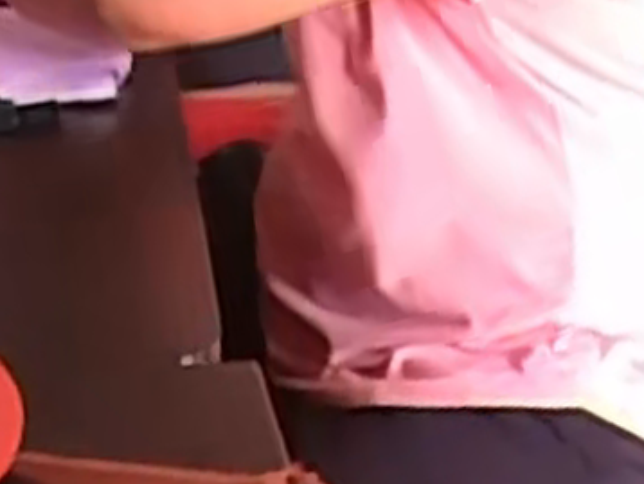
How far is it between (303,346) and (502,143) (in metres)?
0.183

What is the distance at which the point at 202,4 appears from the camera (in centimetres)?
86.4

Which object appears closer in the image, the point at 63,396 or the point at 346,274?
the point at 63,396

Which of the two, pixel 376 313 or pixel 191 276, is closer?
pixel 191 276

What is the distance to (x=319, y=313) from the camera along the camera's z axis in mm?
880

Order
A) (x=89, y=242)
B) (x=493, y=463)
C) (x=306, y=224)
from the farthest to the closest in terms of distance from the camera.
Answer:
(x=306, y=224)
(x=493, y=463)
(x=89, y=242)

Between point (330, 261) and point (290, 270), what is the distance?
57mm

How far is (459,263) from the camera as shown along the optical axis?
2.724ft

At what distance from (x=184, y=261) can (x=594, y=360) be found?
0.242m

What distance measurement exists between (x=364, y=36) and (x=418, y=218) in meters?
0.113

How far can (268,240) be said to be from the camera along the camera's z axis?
37.26 inches

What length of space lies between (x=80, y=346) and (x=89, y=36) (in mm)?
232

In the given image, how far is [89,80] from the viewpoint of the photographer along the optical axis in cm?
84.3

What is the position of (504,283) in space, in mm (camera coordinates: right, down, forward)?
(103, 23, 824)

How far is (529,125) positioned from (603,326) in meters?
0.121

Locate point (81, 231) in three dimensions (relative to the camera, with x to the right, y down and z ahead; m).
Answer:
(-0.121, -0.005, 0.713)

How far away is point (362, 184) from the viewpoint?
826 millimetres

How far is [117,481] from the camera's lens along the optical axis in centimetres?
41.0

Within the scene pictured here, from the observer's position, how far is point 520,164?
32.72 inches

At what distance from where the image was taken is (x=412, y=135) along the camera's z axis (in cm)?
81.3

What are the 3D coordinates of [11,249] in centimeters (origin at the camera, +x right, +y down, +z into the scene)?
(-15.5, 0.4, 70.9)

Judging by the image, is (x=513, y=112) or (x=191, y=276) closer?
(x=191, y=276)

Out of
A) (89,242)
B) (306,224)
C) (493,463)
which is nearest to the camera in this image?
(89,242)
